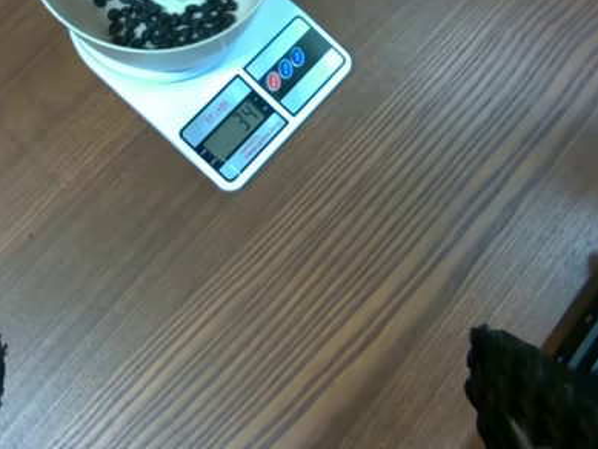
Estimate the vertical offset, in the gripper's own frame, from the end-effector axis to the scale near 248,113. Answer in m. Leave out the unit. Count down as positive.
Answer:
0.055
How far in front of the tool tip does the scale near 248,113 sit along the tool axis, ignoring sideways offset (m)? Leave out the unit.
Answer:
0.294
